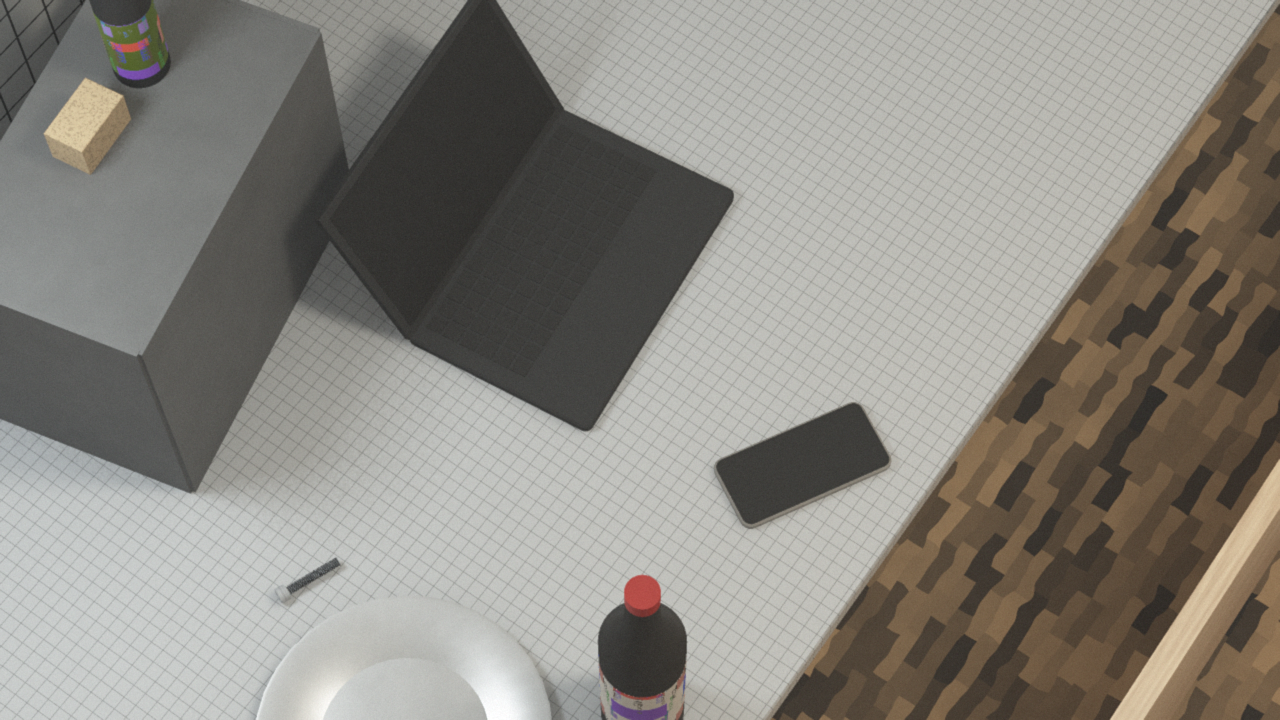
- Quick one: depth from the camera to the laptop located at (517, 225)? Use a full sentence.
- From the lens, the laptop located at (517, 225) is about 8.4ft away.
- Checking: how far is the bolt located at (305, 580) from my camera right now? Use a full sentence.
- The distance from the camera to the bolt located at (305, 580) comes out to 7.9ft.
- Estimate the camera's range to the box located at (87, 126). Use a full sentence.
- The box located at (87, 126) is at a depth of 7.4ft.
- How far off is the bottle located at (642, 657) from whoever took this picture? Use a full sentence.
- In this image, the depth of the bottle located at (642, 657) is roughly 7.1ft.
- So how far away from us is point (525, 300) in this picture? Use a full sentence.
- Point (525, 300) has a depth from the camera of 8.3ft.
